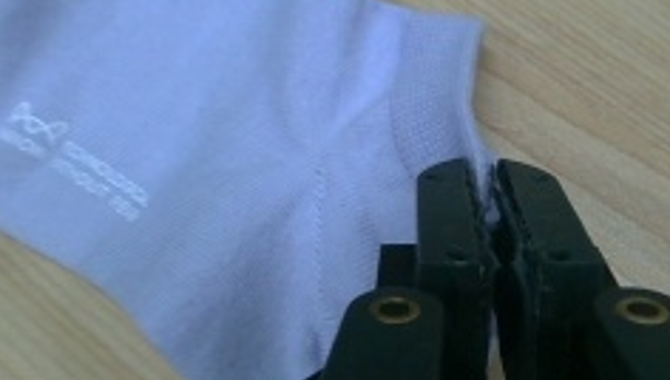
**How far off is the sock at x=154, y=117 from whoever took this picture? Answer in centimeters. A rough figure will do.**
It's about 13cm away.

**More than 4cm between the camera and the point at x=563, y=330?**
Yep.

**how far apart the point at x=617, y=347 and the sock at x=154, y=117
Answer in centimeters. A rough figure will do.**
Roughly 10cm in a straight line.

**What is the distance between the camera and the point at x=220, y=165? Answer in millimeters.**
116mm.

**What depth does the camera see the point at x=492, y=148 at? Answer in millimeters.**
That's 118mm.

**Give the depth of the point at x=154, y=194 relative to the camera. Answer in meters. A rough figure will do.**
Approximately 0.12m.

